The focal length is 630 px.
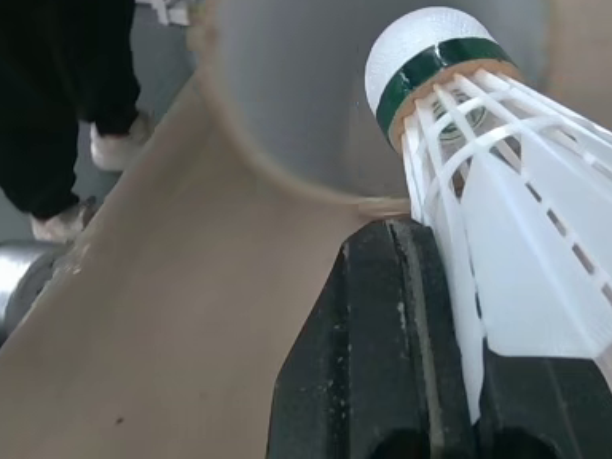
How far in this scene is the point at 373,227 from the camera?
0.08 m

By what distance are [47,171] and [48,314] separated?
32.41 inches

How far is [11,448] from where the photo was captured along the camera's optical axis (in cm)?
21.1

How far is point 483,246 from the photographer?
2.73 inches

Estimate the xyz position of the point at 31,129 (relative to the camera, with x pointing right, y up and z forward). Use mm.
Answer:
(-401, 148, 937)

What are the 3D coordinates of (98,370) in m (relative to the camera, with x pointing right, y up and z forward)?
(-0.071, -0.048, 0.224)

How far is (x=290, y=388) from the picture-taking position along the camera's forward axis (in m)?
0.06

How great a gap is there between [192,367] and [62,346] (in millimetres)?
48

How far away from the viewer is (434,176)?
0.288 feet

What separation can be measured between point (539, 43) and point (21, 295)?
0.29 m

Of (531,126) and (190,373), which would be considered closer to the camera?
(531,126)

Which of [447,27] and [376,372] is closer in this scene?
[376,372]

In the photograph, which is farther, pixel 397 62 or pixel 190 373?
pixel 190 373

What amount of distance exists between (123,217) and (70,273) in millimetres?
31

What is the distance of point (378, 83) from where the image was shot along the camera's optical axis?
11.1 cm

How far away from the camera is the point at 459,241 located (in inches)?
2.85

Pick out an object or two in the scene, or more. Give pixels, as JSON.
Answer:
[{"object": "shuttlecock", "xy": [550, 258]}]

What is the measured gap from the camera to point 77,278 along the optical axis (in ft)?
0.82
